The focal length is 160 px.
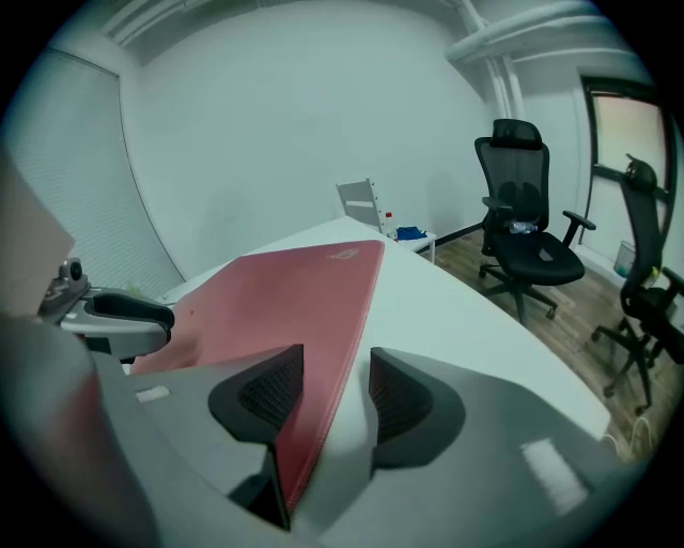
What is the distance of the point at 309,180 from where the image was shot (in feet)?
3.326

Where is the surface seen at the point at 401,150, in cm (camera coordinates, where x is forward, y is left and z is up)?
(103.7, -46.3, 92.1)

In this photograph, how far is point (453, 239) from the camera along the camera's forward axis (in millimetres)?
1521

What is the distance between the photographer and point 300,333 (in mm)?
147

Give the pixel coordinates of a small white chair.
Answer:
(363, 203)

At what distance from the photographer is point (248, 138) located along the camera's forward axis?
2.556ft

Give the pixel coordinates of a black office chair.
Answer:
(523,231)

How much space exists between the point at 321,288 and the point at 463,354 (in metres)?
0.155

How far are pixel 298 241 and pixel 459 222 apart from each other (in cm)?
174.5

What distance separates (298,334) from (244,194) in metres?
1.140

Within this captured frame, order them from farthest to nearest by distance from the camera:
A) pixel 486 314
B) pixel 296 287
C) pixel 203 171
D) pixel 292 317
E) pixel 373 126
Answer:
pixel 373 126, pixel 203 171, pixel 296 287, pixel 292 317, pixel 486 314

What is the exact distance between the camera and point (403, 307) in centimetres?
14.2

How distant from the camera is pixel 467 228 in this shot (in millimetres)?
1501

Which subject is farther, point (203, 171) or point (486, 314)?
point (203, 171)

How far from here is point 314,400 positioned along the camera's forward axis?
10.5 centimetres

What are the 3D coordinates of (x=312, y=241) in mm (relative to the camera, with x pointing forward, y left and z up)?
(382, 68, 69)

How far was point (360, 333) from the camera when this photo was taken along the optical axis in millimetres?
133

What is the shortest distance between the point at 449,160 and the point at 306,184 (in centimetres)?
128.2

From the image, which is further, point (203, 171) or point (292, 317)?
point (203, 171)
